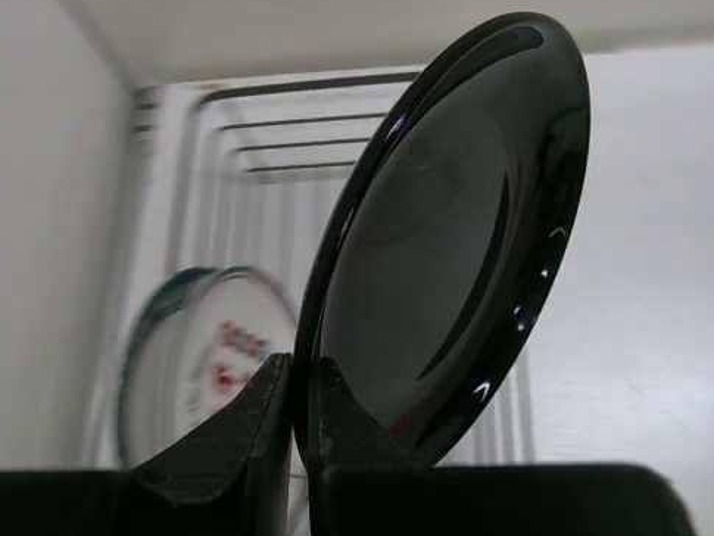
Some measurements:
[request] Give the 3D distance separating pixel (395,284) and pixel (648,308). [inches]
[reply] 15.1 inches.
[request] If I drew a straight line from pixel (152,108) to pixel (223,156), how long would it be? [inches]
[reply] 5.0 inches.
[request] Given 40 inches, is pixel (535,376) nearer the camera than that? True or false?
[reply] True.
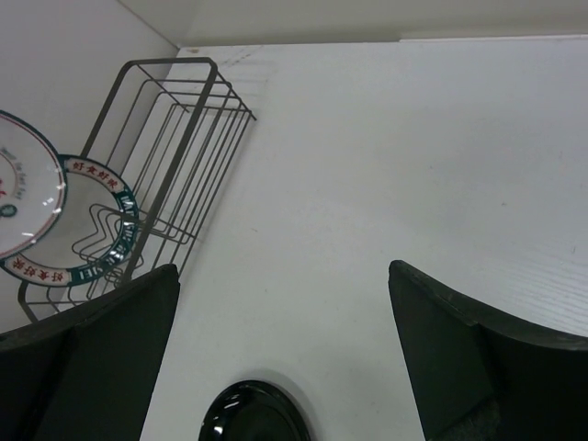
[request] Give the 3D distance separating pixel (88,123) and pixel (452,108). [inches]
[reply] 25.5 inches.
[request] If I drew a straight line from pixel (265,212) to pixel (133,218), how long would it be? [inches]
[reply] 9.1 inches.
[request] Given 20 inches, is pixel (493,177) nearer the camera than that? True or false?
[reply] True.
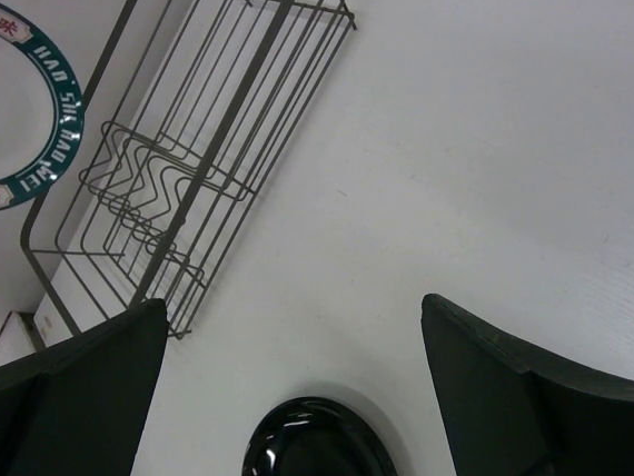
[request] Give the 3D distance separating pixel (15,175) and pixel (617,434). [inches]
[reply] 20.2 inches.
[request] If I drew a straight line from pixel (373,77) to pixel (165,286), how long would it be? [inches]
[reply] 12.8 inches.
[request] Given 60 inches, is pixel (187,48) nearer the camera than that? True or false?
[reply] True.
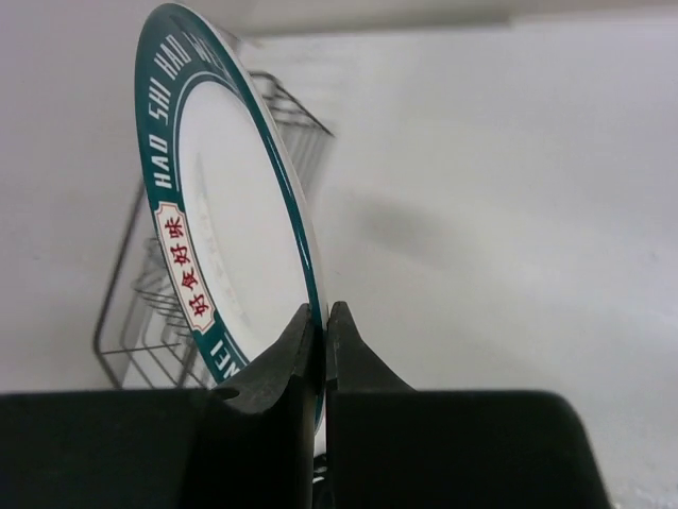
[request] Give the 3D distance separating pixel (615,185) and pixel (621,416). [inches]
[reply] 6.2 inches.
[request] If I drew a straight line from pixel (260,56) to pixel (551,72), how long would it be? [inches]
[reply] 17.9 inches.
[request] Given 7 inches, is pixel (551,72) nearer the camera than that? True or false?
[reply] False.
